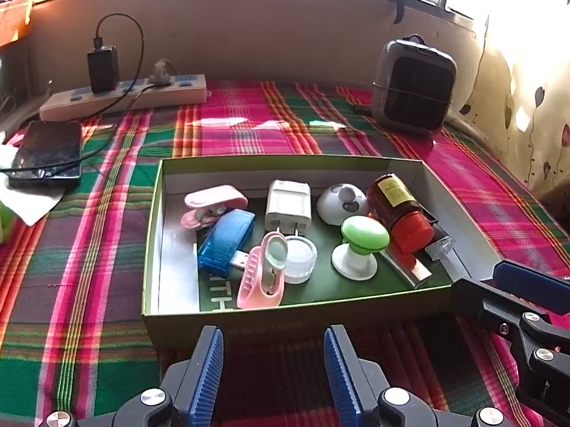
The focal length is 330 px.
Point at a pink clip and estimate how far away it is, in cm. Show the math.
Location: (212, 203)
Endpoints: (183, 215), (242, 194)
Size in the image = √((242 - 183)² + (215 - 194)²) = 63 px
Actual size ≈ 4.6 cm
Distance from the camera = focal length × actual size / size in the image = 330 × 4.6 / 63 = 24.1 cm
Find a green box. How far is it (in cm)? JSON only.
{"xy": [320, 307], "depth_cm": 16.0}
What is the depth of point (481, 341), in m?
0.191
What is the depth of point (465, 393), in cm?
16.3
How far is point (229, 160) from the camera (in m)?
0.254
